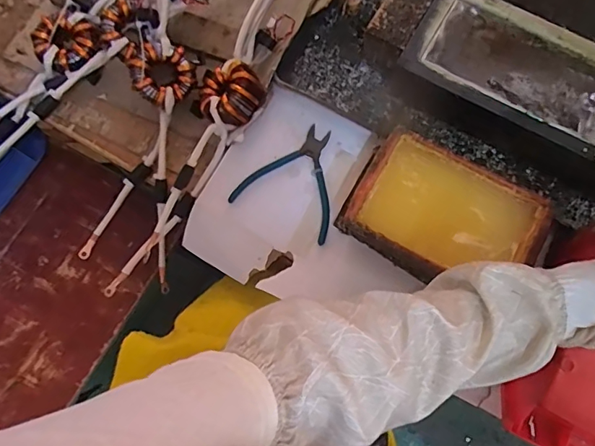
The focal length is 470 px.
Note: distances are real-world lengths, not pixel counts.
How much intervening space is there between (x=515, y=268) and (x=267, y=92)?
15.16 inches

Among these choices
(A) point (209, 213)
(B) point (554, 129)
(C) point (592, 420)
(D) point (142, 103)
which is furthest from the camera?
(D) point (142, 103)

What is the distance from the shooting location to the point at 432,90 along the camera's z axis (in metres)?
0.592

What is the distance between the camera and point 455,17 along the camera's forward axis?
53.8 cm

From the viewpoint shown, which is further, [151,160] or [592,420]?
[151,160]

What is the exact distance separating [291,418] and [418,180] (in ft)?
1.061

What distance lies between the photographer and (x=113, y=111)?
0.669 meters

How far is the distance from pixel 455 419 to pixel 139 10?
1.164 meters

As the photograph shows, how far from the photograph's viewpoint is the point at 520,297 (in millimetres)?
354

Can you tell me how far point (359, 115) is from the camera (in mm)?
603

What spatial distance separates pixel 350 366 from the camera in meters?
0.320

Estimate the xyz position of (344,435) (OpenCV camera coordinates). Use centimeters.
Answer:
(3.2, 14.2, 31.2)

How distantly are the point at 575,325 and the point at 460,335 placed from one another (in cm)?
11.0

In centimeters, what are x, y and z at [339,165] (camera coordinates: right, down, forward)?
(5.3, -7.2, 58.9)

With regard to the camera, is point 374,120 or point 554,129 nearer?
point 554,129

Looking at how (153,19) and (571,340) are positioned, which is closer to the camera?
(571,340)

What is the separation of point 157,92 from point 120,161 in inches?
4.39

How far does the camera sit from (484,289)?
1.143 ft

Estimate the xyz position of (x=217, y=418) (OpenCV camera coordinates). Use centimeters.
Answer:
(-4.2, 10.4, 25.5)

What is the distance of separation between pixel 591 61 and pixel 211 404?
21.47 inches

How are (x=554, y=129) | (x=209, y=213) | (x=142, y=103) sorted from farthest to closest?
(x=142, y=103) → (x=209, y=213) → (x=554, y=129)

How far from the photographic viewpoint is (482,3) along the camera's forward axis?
54.3cm

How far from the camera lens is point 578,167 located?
0.542 meters
